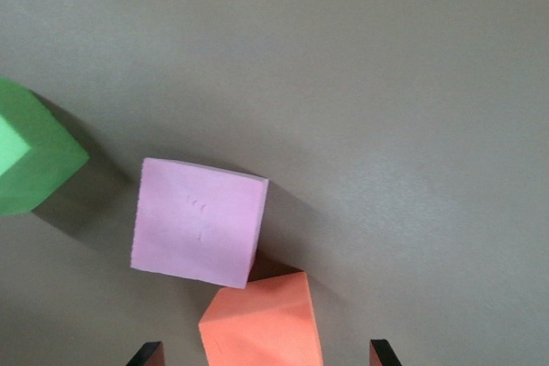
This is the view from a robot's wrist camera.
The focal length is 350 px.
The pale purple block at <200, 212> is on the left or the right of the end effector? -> Left
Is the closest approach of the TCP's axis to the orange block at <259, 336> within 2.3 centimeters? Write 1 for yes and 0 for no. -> 1
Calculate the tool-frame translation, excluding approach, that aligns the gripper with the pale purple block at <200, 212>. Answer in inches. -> Left: 1.4 inches and up: 2.4 inches
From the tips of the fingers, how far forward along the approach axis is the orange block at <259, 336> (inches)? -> 1.1 inches
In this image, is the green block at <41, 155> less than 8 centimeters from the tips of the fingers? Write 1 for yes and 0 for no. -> 0
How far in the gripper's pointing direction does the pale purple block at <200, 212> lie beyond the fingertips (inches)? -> 1.0 inches
